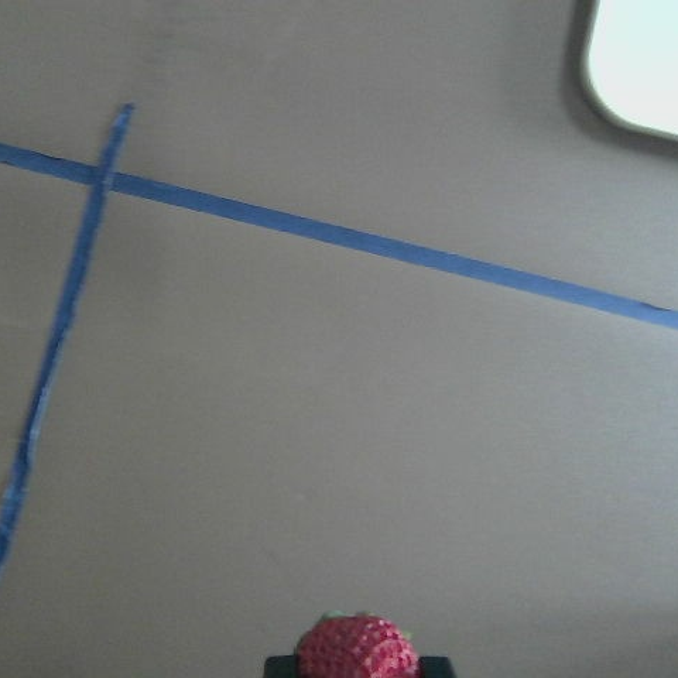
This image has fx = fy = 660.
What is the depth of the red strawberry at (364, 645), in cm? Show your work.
Actual span ≈ 2.3 cm
Edge pixels: (298, 645), (410, 645)
Span in the image = 410 - 298 = 112 px
Depth = focal length * actual span / span in the image = 660 * 2.3 / 112 = 13.6 cm
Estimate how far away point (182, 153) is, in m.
0.342
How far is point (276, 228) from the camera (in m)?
0.346
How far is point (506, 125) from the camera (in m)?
0.366
